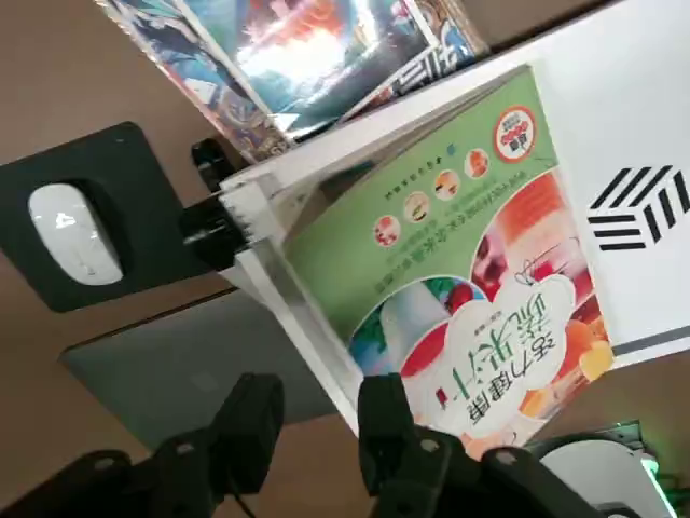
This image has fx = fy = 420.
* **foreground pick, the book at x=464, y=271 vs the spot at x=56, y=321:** book at x=464, y=271
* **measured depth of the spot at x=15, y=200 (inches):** 16
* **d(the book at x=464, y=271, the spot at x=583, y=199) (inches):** 4
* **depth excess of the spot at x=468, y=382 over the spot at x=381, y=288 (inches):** 2
